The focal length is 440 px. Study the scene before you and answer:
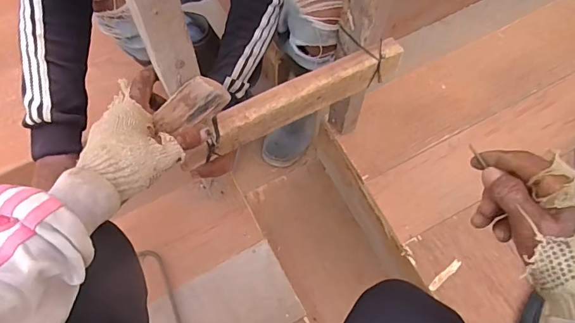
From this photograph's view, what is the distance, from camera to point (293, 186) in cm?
101.4

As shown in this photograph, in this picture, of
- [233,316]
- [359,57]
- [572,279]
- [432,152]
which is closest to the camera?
[572,279]

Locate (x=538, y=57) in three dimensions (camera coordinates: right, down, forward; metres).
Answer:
(0.503, -0.209, 0.872)

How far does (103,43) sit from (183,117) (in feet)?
1.882

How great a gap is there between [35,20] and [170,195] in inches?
13.06

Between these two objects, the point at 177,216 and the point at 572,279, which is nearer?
the point at 572,279

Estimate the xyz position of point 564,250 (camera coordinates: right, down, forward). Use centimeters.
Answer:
(19.9, 6.4, 31.3)

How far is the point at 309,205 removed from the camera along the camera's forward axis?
99.8 centimetres

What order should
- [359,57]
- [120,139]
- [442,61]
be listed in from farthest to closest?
[442,61] > [359,57] > [120,139]

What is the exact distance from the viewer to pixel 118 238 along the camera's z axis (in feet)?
1.538

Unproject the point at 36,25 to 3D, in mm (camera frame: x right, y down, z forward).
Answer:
(-307, -167, 533)

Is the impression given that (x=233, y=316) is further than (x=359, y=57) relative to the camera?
Yes

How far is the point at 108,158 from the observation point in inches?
16.15

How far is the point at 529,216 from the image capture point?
33.8 centimetres

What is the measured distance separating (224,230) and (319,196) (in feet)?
1.011

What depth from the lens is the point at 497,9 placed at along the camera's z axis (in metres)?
1.186

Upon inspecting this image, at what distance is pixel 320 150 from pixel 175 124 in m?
0.586

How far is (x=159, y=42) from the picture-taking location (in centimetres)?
38.1

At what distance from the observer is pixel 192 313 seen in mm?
715

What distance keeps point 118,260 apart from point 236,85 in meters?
0.321

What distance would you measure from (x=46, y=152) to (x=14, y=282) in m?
0.299

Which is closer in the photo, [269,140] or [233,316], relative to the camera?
[233,316]

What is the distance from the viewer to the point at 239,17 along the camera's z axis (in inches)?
26.19
